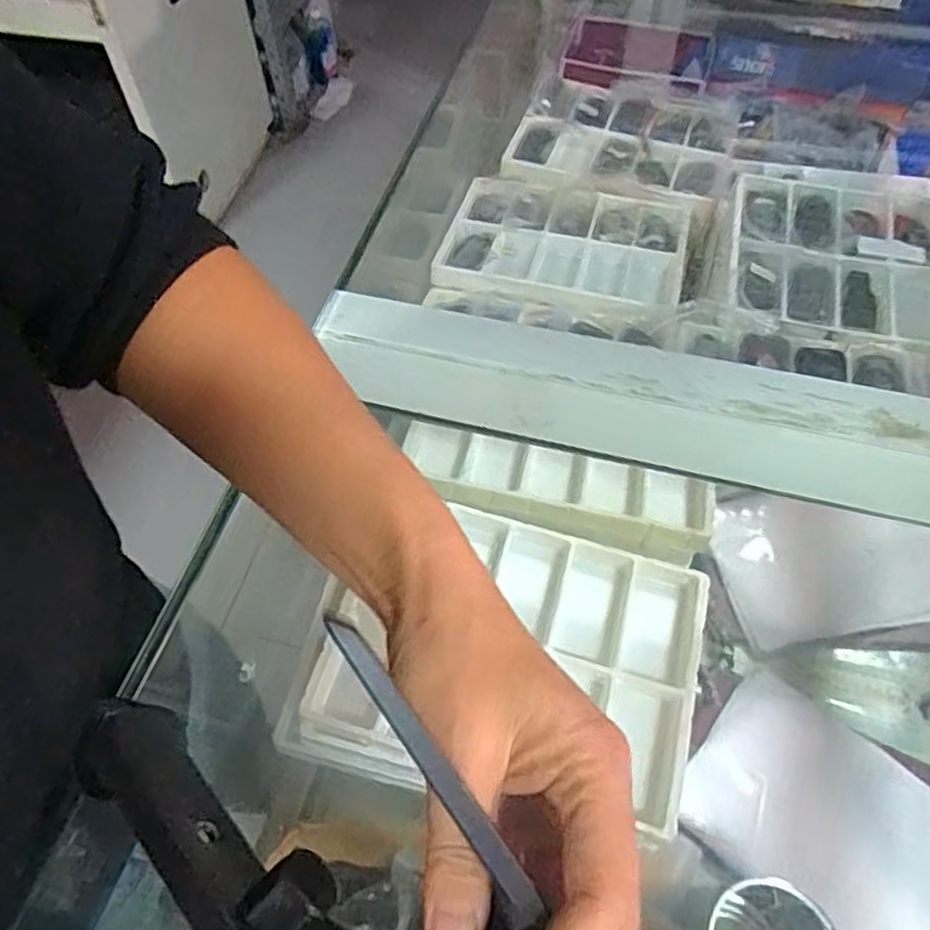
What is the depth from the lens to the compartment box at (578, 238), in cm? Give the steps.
Edges: (447, 230), (684, 262)
Physical span parallel to the image plane ~ 25.0 cm
Apparent span = sqrt((684 - 447)**2 + (262 - 230)**2) = 239 px
Focal length ~ 710 px
Distance from the camera = focal length * physical span / apparent span = 710 * 25.0 / 239 = 74.3 cm
